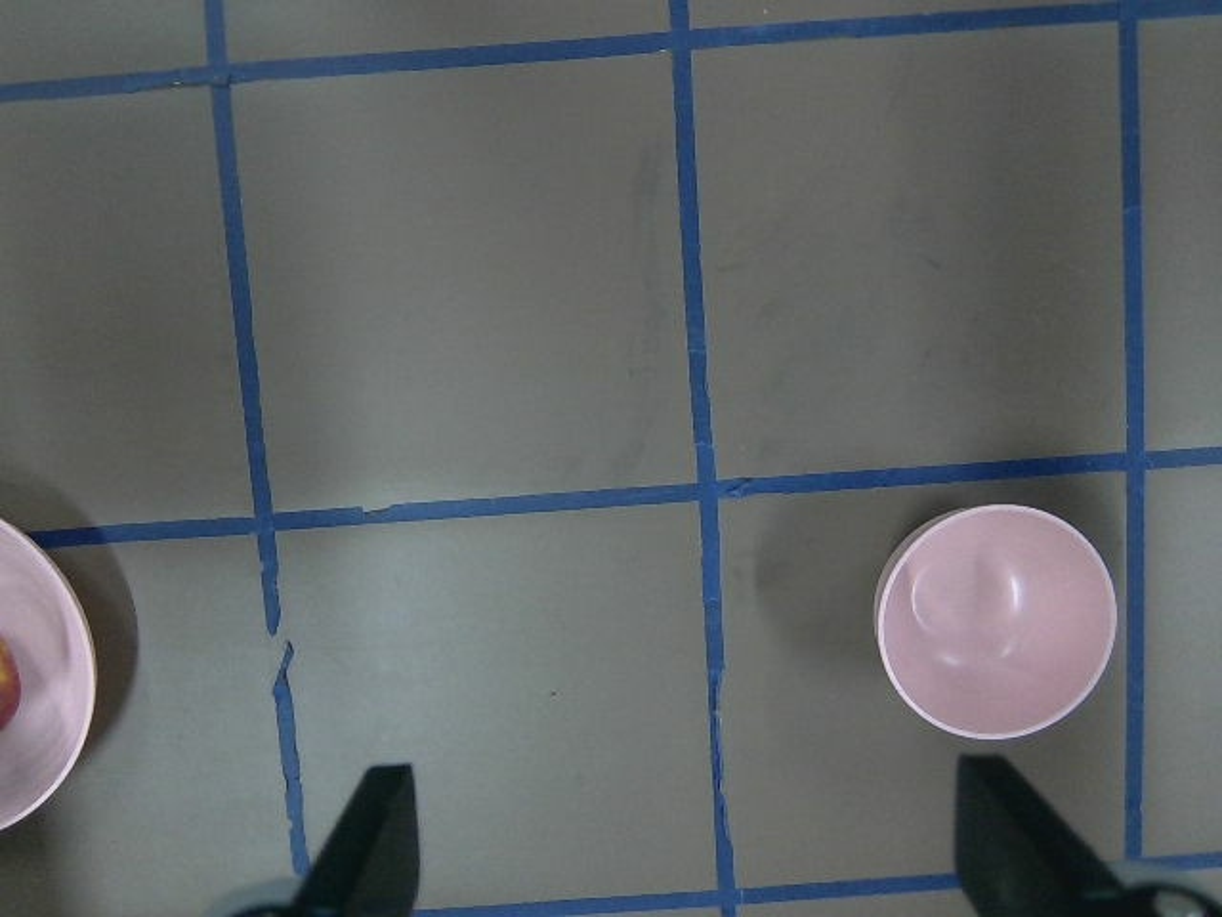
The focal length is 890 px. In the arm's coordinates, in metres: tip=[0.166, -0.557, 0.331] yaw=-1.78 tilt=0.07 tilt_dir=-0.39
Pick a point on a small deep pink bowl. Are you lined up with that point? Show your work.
Small deep pink bowl: pixel (993, 619)
Going straight down, the gripper lands at: (635, 542)
Gap right in the image ≈ 0.197 m
Gap up in the image ≈ -0.047 m
Image right, in the arm's axes = (cos(yaw), sin(yaw)) = (cos(-1.78), sin(-1.78)) = (-0.208, -0.978)
Image up, in the arm's axes = (-sin(yaw), cos(yaw)) = (0.978, -0.208)
Move = gap right × image right + gap up × image up = 0.197 × (-0.208, -0.978) + (-0.047) × (0.978, -0.208) = (-0.087, -0.183) m
Goal = tip + move = (0.166, -0.557) + (-0.087, -0.183) = (0.079, -0.740) m
Distance to move = √((-0.087)² + (-0.183)²) = 0.203 m
Lined up (within 0.02 m)? 0.203 ≥ 0.02, so no
